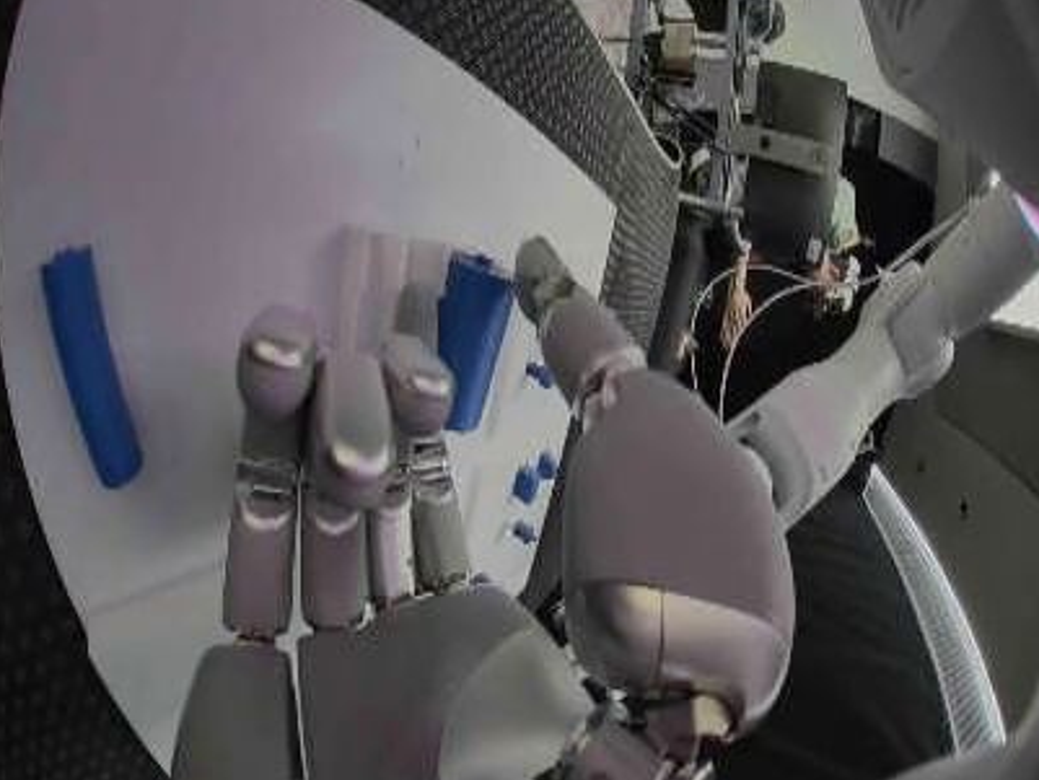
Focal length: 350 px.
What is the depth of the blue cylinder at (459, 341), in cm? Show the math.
True size ≈ 2.6 cm
Opposite edges: (438, 336), (498, 352)
Size in the image = √((498 - 438)² + (352 - 336)²) = 62 px
Depth = focal length · true size / size in the image = 350 · 2.6 / 62 = 14.7 cm
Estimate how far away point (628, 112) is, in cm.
29.1
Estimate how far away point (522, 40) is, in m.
0.157
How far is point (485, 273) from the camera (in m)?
0.135
